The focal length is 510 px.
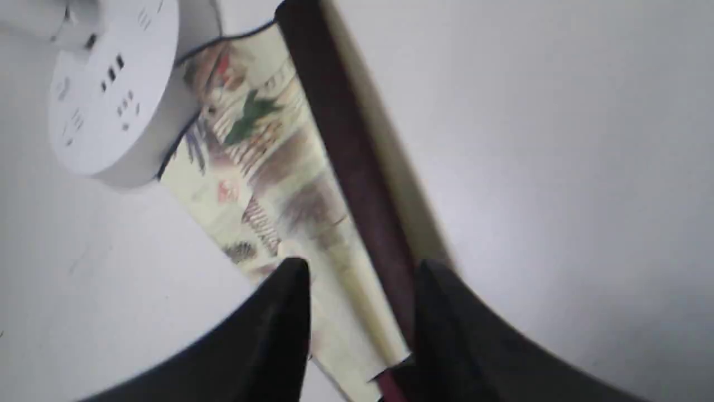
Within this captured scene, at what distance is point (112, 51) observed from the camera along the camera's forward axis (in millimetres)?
316

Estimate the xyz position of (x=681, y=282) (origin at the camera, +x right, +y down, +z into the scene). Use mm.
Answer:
(97, 34, 153)

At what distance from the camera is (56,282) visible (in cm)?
36.4

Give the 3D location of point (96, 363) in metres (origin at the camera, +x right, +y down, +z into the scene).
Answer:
(-0.166, 0.120, 0.318)

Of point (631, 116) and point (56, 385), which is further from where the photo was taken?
point (56, 385)

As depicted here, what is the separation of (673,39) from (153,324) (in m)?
0.289

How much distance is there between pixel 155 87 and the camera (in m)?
0.288

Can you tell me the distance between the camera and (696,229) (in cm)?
15.3

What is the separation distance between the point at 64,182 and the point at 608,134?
1.226 ft

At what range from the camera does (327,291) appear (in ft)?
0.736

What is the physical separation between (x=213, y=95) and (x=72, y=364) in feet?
0.694

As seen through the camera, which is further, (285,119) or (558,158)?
(285,119)

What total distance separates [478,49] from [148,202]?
8.86 inches

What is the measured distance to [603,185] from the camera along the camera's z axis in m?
0.170

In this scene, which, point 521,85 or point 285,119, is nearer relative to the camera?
point 521,85

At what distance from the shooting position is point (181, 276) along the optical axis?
0.288 metres

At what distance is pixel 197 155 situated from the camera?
0.969ft

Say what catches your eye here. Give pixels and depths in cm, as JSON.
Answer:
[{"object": "fan", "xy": [268, 162], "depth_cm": 25.3}]
